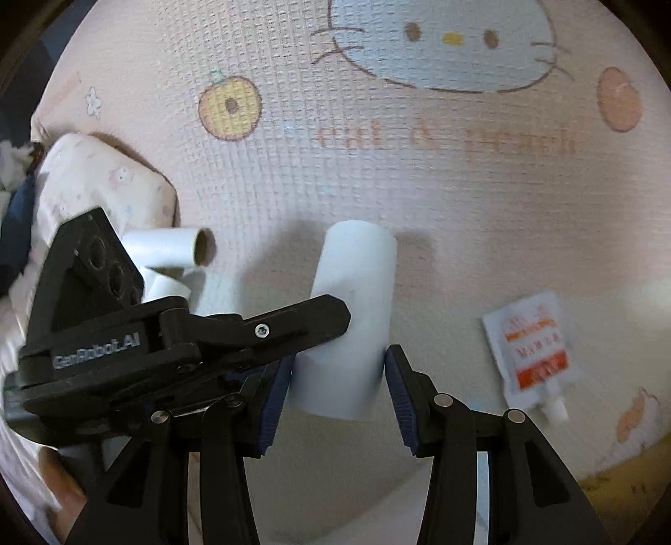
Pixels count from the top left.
Estimate the camera's range to the spot at column 298, row 114.

16 cm

Check whether the distance from the camera to the spot at column 406, row 125 is below 30 cm. Return a boolean.

true

Distance of the spot at column 312, row 470 from the lens?

14 cm

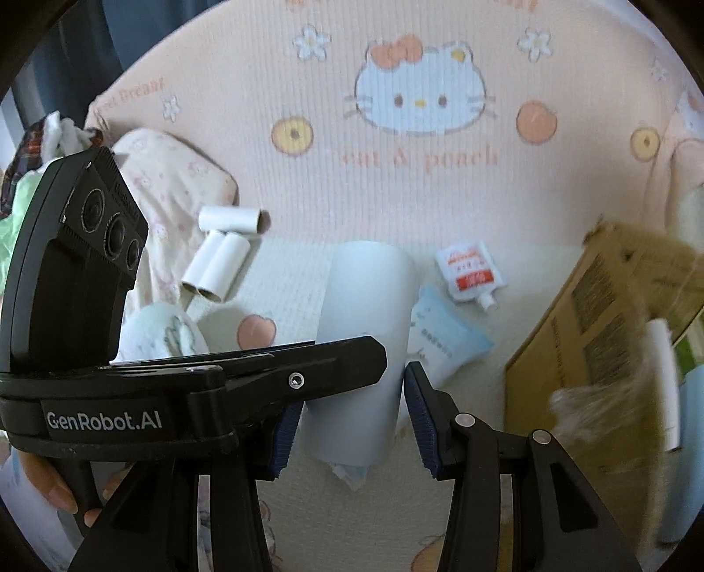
Estimate the camera's range to the spot at column 485, row 111.

26 cm

Check whether the distance from the camera to the spot at column 532, row 181 is below 20 cm. Return a boolean.

false

Distance of the spot at column 242, row 124 from the lens?

33 cm

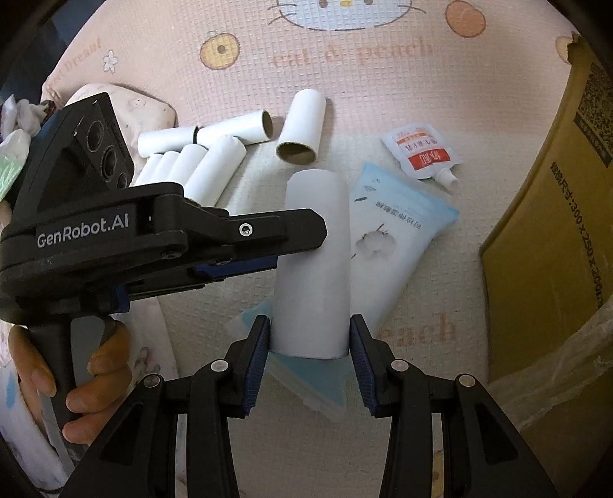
Estimate the camera's range to the spot at column 200, row 323.

19 cm

Check whether the distance from the camera to the spot at column 207, row 288 is below 40 cm. Return a boolean.

true

Distance of the spot at column 336, row 179 from the lens?

12 cm

